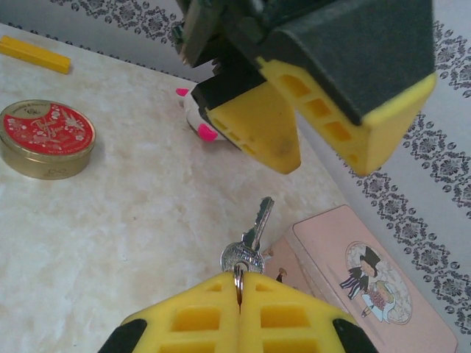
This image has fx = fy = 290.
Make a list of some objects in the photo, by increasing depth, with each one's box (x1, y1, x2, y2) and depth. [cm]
1. yellow block: [258, 58, 436, 176], 9.5 cm
2. yellow block: [207, 82, 301, 174], 17.5 cm
3. red gold round tin: [0, 100, 96, 180], 32.1 cm
4. pink box: [263, 206, 457, 353], 37.8 cm
5. yellow block: [0, 36, 71, 74], 42.9 cm

